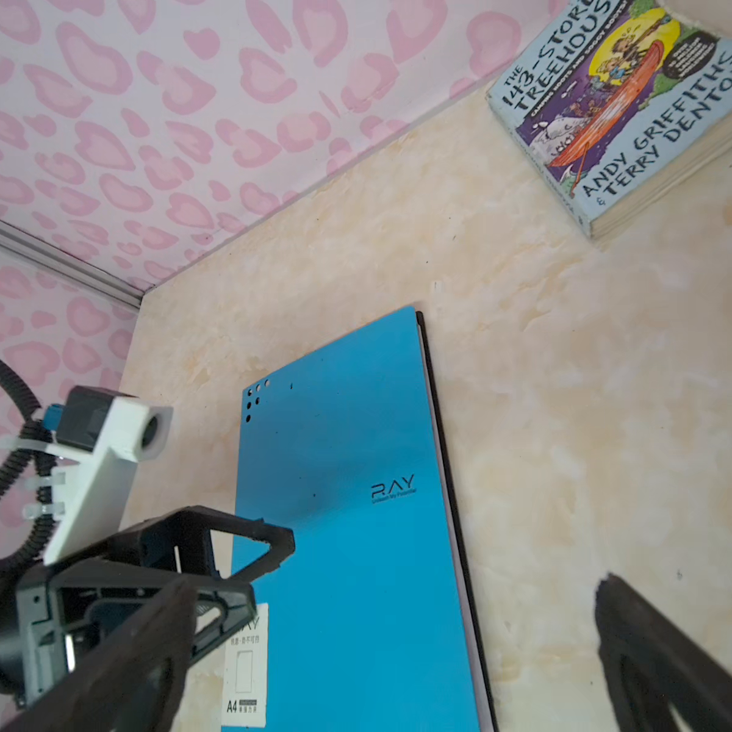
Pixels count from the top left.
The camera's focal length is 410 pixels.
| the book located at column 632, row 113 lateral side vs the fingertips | right |
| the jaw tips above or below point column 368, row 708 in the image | above |
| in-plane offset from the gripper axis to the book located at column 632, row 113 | right: 181 mm, then up: 107 mm |
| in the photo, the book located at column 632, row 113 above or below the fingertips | above |
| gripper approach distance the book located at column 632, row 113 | 284 mm |
